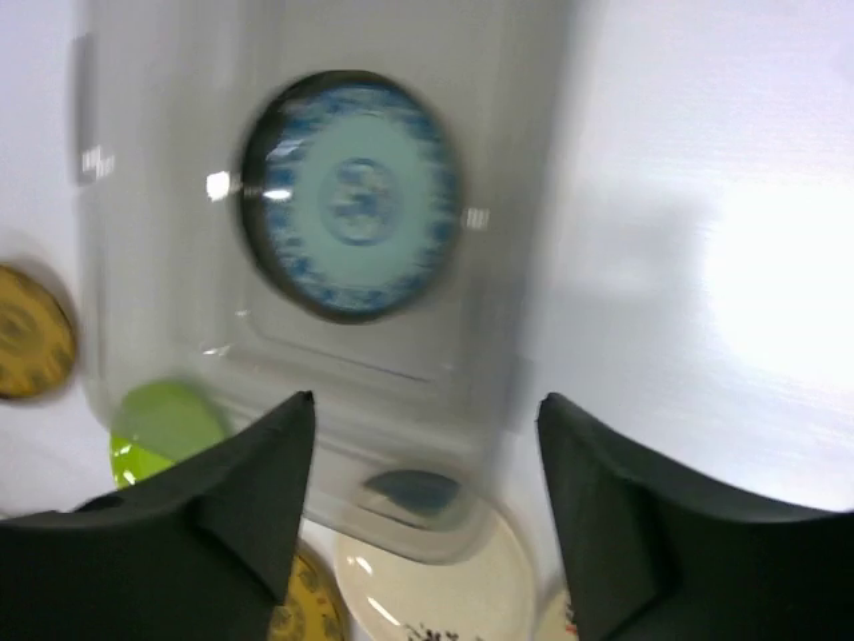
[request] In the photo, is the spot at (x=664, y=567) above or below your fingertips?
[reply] Below.
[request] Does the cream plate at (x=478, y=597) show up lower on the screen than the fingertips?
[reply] Yes.
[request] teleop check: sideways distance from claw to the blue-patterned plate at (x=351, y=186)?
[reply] 4.9 cm to the left.
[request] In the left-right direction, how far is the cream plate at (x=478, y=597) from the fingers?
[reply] 3.1 cm to the right.
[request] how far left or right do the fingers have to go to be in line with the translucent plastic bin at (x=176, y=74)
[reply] 19.6 cm to the left.
